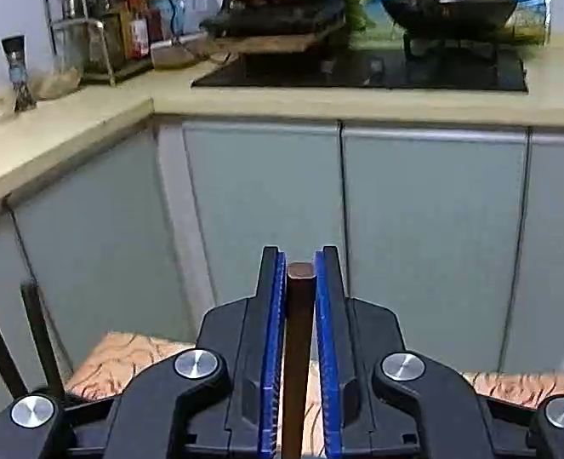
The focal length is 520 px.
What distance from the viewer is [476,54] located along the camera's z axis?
1.104 meters

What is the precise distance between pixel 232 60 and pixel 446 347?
2.976 feet

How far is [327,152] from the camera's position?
1036mm

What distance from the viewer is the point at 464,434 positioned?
2.61 inches

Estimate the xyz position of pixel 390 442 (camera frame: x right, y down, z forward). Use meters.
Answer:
(0.015, 0.031, 0.071)

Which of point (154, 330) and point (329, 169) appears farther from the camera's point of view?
point (154, 330)

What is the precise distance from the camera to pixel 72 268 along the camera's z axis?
975 mm

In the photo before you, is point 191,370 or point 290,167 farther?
point 290,167

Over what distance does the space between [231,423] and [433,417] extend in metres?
0.029

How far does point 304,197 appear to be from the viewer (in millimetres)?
1108

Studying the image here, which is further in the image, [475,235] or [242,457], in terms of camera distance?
[475,235]

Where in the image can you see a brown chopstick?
(294,431)

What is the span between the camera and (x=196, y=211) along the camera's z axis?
4.088 ft

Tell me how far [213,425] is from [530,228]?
101.4cm

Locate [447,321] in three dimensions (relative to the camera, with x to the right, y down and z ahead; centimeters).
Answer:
(36.8, 21.7, 113.9)

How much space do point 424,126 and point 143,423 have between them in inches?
37.07

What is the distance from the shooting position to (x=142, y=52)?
137.5cm

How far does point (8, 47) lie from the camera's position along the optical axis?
105.6 cm
